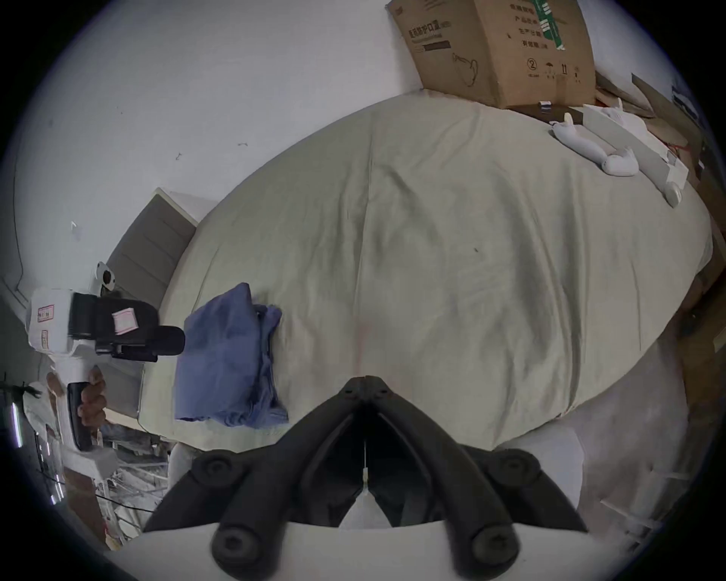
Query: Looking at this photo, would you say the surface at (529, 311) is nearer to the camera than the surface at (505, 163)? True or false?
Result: true
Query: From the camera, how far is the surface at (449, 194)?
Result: 10.4 in
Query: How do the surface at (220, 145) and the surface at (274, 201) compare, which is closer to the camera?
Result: the surface at (274, 201)
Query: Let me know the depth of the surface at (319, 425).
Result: 2.6 in
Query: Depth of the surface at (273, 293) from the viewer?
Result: 12.3 in
